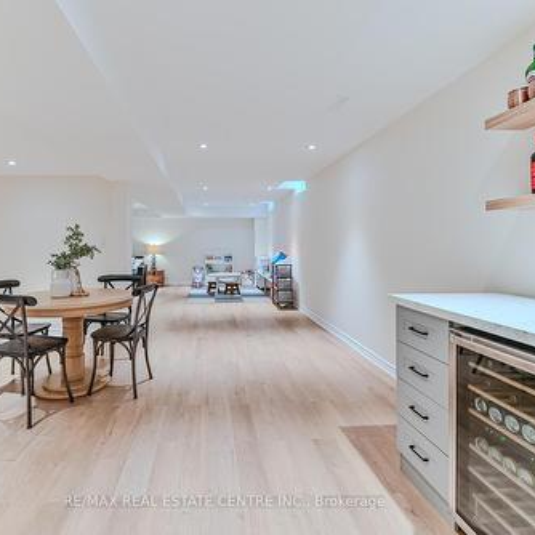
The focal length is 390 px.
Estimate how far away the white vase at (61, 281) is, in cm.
336.5
